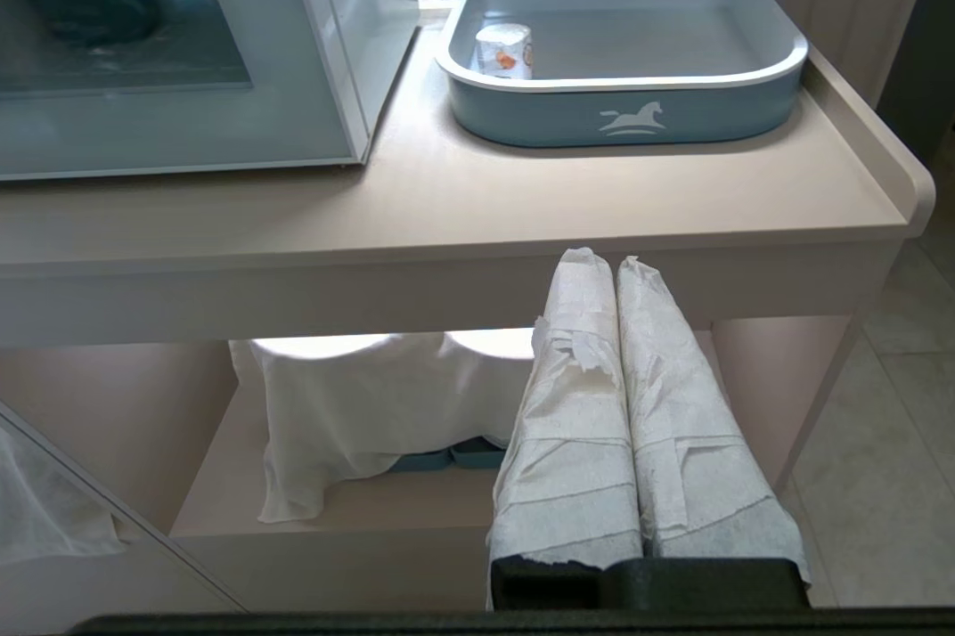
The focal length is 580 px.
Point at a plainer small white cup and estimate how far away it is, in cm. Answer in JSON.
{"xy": [502, 37], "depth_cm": 52.1}
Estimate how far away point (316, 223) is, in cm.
44.2
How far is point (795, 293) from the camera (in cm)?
47.2
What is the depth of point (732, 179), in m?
0.466
